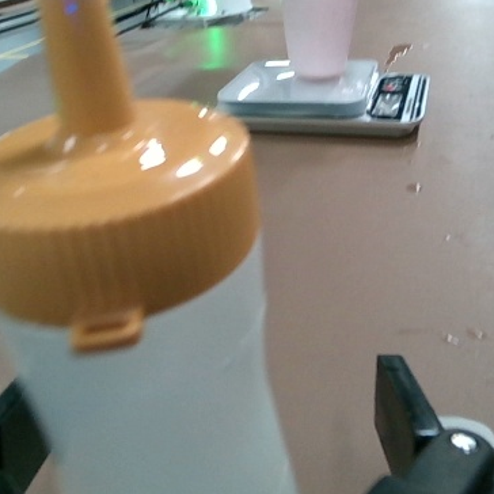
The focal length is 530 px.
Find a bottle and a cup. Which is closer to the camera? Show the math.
Bottle: pixel (109, 215), depth ≈ 7.2 cm
Cup: pixel (316, 18), depth ≈ 49.0 cm
Compare the depths: 7.2 < 49.0
Answer: bottle
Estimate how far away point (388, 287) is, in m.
0.29
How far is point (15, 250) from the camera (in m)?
0.07
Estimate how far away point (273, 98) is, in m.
0.49
